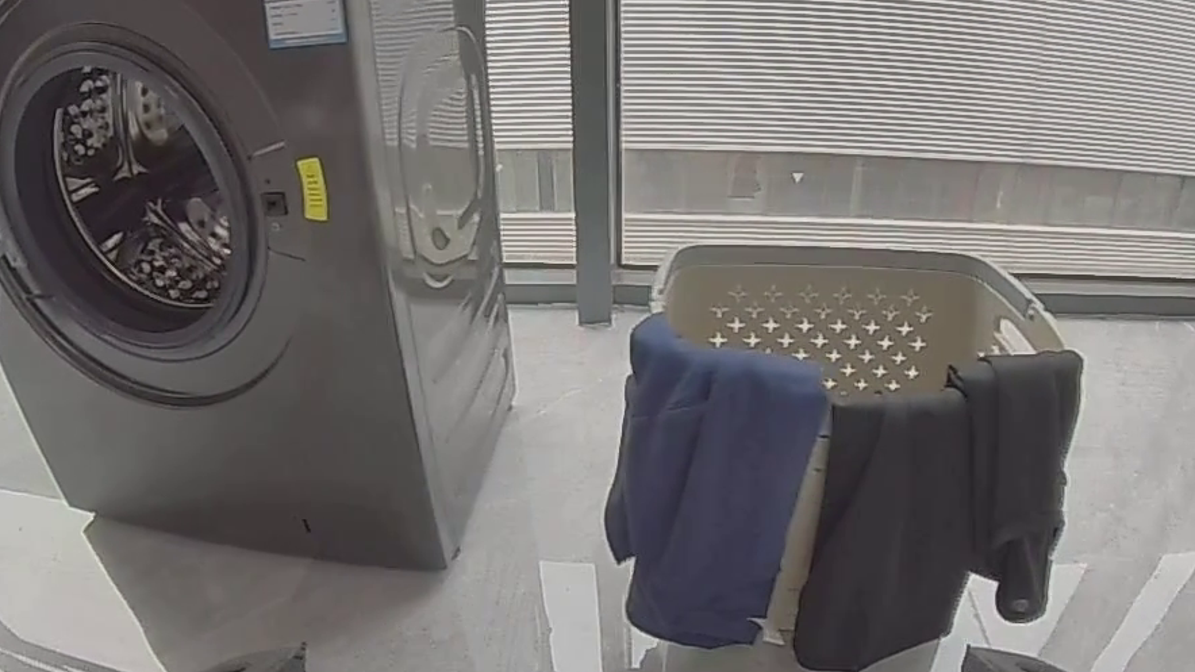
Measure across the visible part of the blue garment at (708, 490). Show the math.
Real span ≈ 15.1 cm
Opposite edges: (618, 463), (791, 516)
Span in pixels = √((791 − 618)² + (516 − 463)²) = 181 px
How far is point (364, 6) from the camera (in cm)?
50.6
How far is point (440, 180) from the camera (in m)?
0.71
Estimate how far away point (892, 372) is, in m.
0.81
